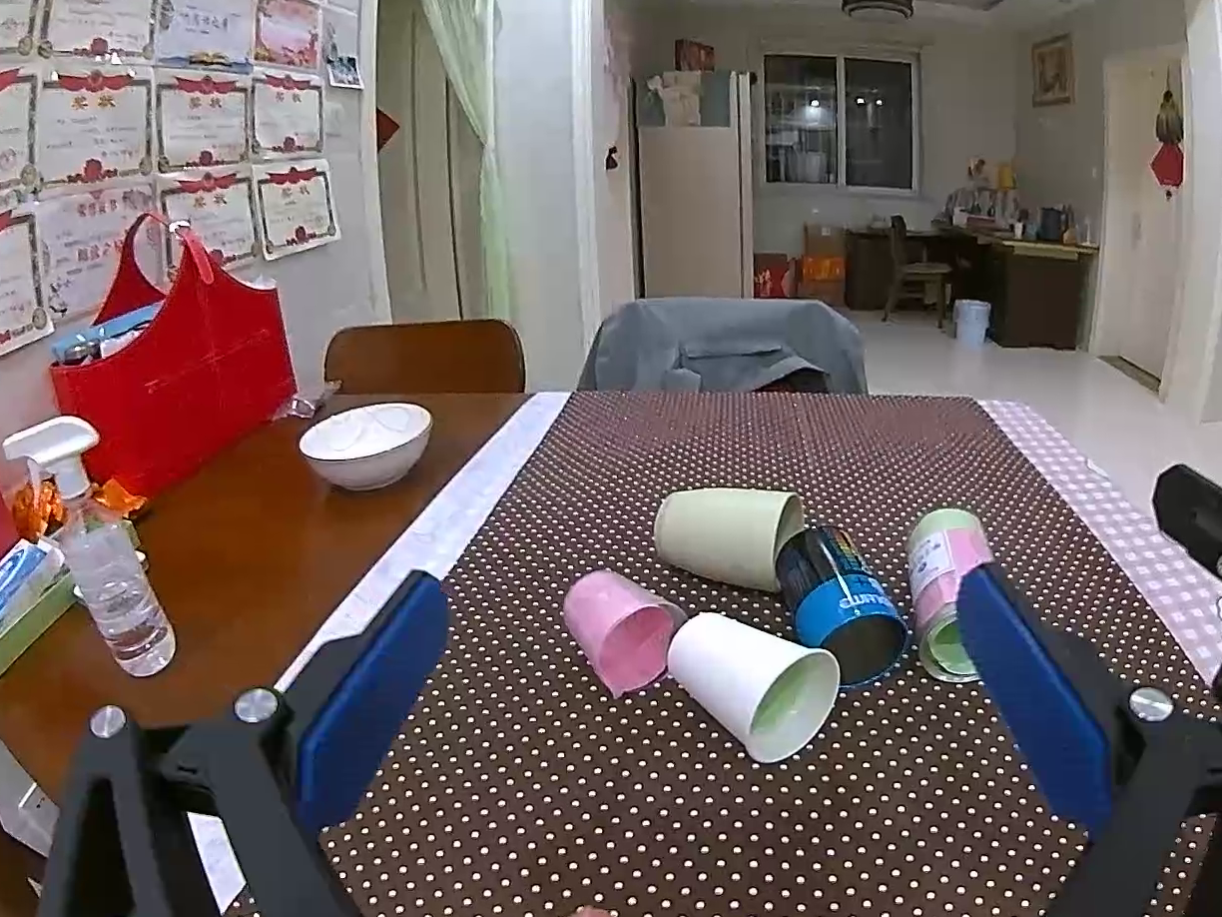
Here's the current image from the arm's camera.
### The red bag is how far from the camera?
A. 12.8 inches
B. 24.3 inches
B

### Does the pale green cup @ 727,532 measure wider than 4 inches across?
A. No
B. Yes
A

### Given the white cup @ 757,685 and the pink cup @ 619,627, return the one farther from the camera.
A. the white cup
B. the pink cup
B

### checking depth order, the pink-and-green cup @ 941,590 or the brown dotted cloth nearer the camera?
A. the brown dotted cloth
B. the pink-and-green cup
A

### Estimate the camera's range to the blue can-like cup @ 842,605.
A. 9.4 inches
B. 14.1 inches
B

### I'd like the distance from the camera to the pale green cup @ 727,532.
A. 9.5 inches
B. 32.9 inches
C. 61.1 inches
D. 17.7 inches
D

